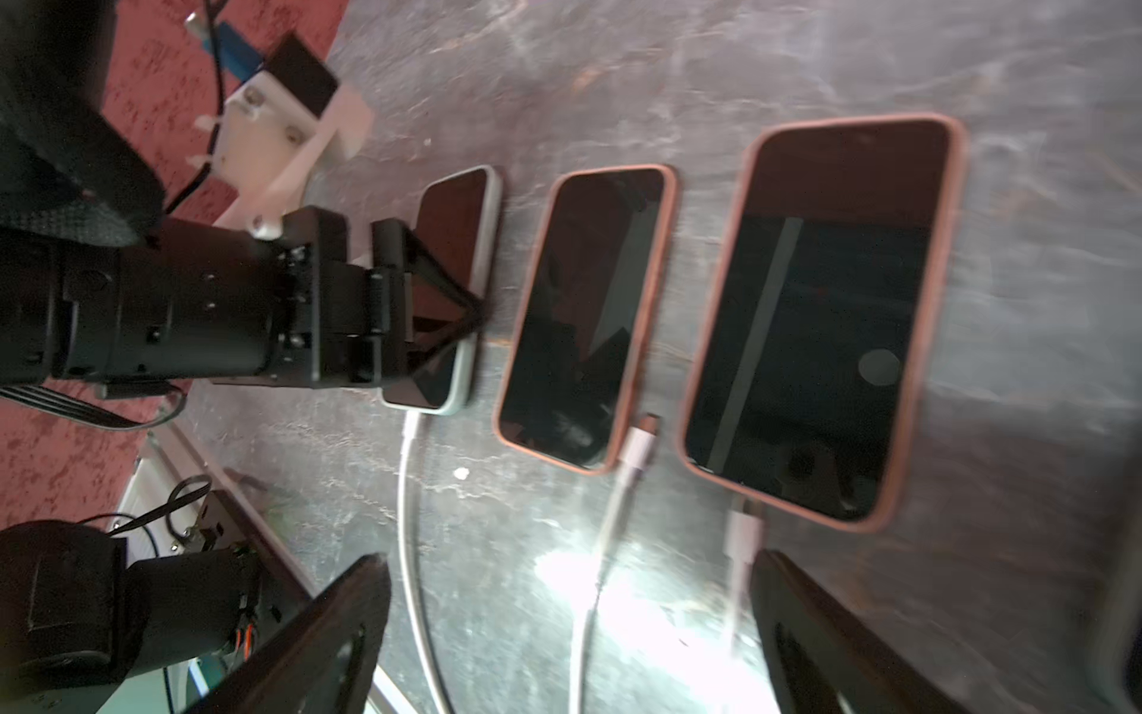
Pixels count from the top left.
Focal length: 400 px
Estimate the actual length of the phone at (x=596, y=263). [m] Tell me briefly.
Based on the photo, the length of the phone at (x=596, y=263) is estimated at 0.153 meters.
what is distance of the phone at (x=596, y=263) to the camera
[m] Tell me briefly.
The distance between the lens and the phone at (x=596, y=263) is 0.216 meters.
